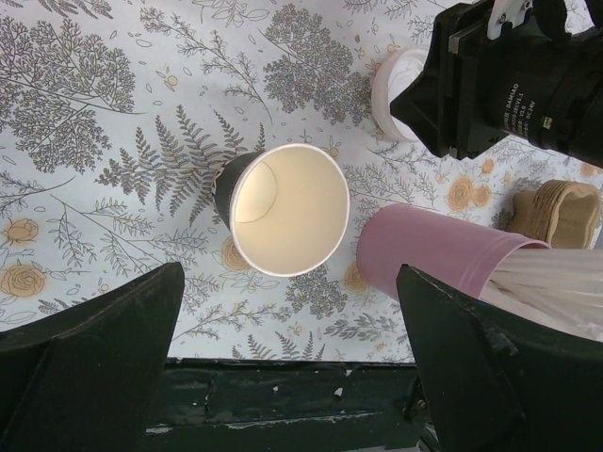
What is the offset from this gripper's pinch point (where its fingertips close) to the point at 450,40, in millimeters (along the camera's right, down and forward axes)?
(90, -126, 59)

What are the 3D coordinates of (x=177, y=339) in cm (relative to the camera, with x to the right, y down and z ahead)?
(-11.0, 10.4, 34.7)

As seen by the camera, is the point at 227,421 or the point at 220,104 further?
the point at 227,421

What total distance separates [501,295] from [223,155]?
27.4 cm

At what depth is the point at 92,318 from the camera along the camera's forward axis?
8.8 cm

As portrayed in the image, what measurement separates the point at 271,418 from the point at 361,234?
23.6cm

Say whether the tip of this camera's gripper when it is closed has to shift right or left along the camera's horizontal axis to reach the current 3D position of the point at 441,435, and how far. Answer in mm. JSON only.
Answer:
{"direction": "right", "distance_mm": 44}

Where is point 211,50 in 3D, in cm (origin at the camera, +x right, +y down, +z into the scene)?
(-6.7, -14.6, 30.0)

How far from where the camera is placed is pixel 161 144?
30.1 centimetres

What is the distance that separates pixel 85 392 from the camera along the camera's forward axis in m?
0.08

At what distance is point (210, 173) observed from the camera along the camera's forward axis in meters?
0.32

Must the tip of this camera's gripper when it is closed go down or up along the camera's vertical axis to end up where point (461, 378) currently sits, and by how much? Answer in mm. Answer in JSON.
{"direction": "down", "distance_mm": 20}

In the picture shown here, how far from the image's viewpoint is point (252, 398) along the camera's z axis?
0.41 m

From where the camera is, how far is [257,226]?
335 millimetres

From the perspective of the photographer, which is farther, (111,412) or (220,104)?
(220,104)

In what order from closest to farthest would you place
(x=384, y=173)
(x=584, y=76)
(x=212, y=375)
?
(x=584, y=76), (x=212, y=375), (x=384, y=173)

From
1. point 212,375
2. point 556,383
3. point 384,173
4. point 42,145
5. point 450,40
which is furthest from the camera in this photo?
point 384,173

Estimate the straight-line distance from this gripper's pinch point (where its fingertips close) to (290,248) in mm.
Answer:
135

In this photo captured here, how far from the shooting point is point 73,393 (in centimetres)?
7.6

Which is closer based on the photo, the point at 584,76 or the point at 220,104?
the point at 584,76

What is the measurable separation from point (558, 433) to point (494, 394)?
1.6cm

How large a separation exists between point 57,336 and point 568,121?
0.24m

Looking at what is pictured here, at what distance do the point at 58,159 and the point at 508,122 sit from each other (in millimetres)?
310

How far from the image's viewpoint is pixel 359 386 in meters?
0.47

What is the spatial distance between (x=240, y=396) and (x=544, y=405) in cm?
38.0

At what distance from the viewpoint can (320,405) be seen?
452 mm

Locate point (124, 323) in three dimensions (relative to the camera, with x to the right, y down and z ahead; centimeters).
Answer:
(-4.6, 2.5, 9.9)
